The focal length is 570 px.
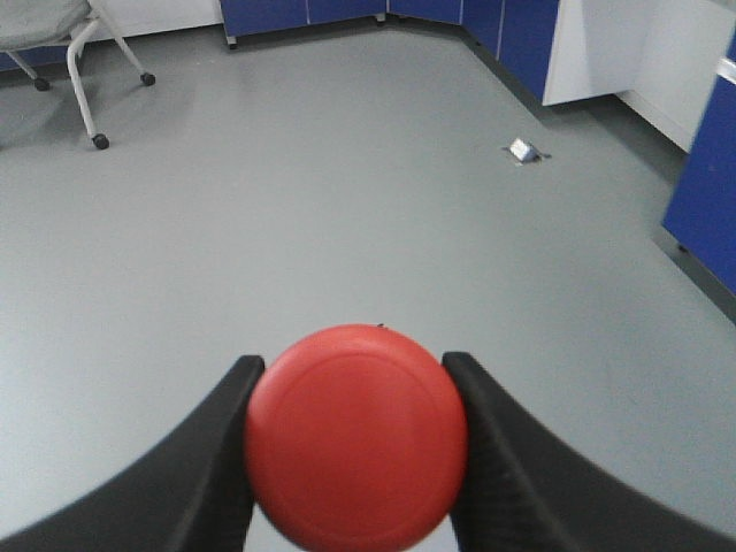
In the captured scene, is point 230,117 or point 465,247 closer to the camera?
point 465,247

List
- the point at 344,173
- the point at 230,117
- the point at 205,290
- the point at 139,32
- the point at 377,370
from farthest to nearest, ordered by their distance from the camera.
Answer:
the point at 139,32, the point at 230,117, the point at 344,173, the point at 205,290, the point at 377,370

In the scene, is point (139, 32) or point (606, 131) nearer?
point (606, 131)

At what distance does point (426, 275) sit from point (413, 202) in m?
0.317

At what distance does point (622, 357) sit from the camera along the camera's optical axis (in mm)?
1302

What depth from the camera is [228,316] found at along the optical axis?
56.89 inches

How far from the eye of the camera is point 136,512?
66 millimetres

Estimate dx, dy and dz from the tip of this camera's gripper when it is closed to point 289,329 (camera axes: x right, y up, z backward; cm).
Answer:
(-16.3, -16.3, -128.3)

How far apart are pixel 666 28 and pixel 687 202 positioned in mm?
735

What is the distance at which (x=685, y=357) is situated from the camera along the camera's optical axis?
50.87 inches

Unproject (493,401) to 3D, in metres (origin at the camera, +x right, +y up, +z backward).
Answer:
(0.023, -0.025, -0.095)

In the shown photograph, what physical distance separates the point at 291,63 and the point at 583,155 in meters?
1.350

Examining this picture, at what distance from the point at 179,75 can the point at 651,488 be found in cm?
234.5

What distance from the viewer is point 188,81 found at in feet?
8.225

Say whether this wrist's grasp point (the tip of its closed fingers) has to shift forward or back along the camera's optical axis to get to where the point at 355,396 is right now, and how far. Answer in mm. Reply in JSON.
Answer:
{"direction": "back", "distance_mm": 29}

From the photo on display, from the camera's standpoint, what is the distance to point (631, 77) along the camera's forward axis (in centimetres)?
201.1

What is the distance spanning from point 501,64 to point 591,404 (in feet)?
4.936

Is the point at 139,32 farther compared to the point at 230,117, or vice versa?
the point at 139,32

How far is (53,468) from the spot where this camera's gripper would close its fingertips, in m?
1.284

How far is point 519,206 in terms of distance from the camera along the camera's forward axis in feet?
5.651

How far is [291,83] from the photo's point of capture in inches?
95.52

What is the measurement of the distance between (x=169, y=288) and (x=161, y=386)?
321 mm

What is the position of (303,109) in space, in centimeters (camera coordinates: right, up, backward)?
(-20.5, 55.9, -224.1)

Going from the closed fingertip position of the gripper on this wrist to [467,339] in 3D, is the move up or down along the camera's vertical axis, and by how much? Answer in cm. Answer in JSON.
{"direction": "down", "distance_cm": 18.2}

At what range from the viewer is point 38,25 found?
6.274 feet

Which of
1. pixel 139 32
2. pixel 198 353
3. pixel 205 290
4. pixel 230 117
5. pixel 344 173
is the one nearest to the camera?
pixel 198 353

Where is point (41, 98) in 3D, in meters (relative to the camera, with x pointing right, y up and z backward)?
(-1.350, 0.661, -2.470)
